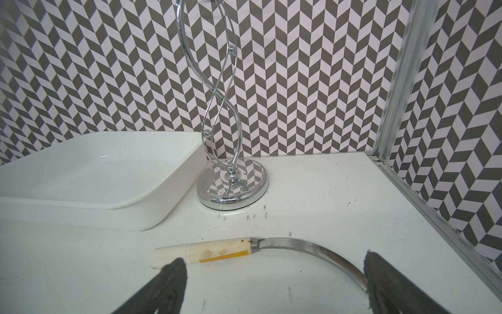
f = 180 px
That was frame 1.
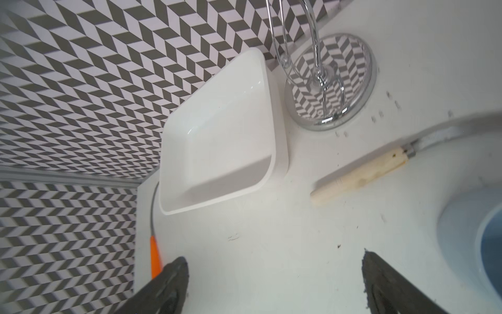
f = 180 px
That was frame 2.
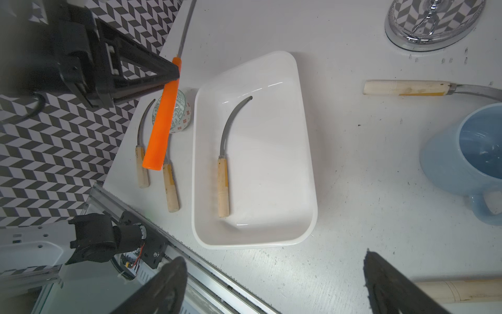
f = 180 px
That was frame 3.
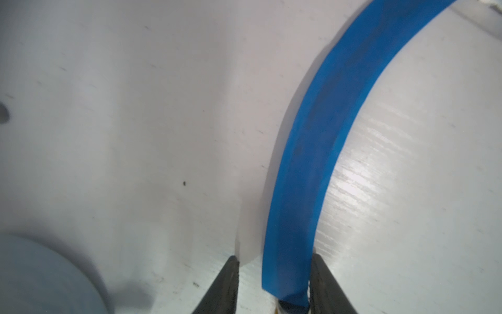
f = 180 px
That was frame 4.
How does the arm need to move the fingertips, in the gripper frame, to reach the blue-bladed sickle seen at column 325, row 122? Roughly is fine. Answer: Right: 2 cm, up: 7 cm, forward: 1 cm
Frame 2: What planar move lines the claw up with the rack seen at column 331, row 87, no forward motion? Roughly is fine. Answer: Right: 10 cm, up: 6 cm
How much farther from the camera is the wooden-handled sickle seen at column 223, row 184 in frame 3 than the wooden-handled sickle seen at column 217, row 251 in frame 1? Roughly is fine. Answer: 17 cm
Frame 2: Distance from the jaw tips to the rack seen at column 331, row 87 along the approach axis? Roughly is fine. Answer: 22 cm
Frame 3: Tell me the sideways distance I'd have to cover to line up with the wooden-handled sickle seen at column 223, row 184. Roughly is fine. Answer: Left: 9 cm
